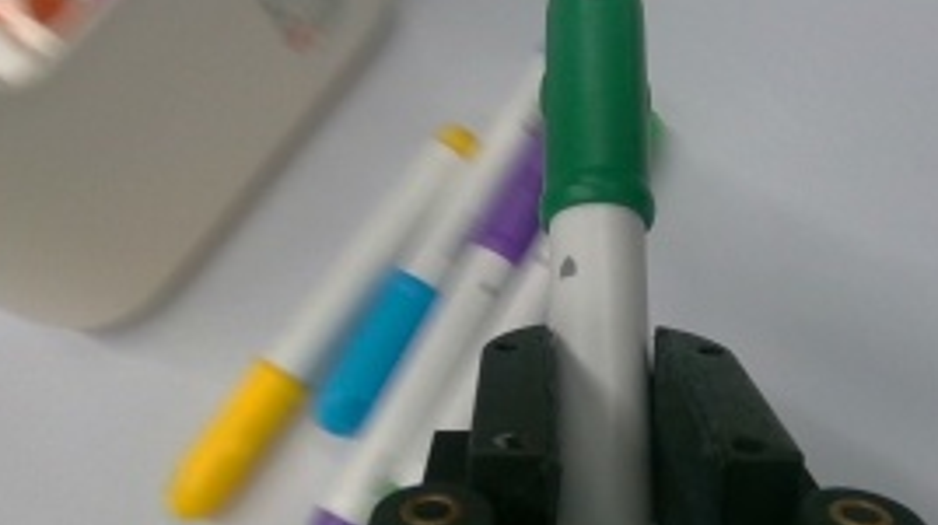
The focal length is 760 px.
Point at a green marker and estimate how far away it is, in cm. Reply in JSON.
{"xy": [593, 96], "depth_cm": 11.8}
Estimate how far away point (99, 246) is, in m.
0.208
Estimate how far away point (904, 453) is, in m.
0.183
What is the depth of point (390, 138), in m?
0.249
